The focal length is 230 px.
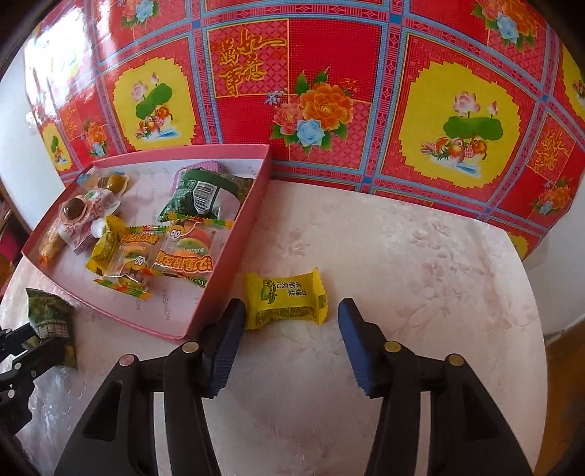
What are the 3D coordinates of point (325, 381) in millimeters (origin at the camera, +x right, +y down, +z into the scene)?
(17, 70, 100)

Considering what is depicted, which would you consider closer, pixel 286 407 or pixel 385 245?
pixel 286 407

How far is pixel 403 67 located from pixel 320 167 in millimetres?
116

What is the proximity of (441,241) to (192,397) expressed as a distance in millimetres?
191

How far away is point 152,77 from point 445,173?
287mm

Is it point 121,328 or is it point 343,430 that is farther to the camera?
point 121,328

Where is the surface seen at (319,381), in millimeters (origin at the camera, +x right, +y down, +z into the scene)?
(13, 70, 100)

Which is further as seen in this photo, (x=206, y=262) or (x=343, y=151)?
(x=343, y=151)

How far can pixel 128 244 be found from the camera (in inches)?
5.04

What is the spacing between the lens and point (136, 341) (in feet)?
0.350

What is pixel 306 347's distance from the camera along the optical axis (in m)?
0.113

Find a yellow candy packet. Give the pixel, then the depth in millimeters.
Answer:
[287,302], 118 millimeters

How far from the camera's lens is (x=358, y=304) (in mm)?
127

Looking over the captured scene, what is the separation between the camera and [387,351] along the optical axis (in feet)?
0.236

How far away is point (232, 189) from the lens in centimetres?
15.3

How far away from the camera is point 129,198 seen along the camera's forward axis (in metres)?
0.194

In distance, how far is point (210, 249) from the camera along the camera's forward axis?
12.8cm

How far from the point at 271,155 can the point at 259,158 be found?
0.012m
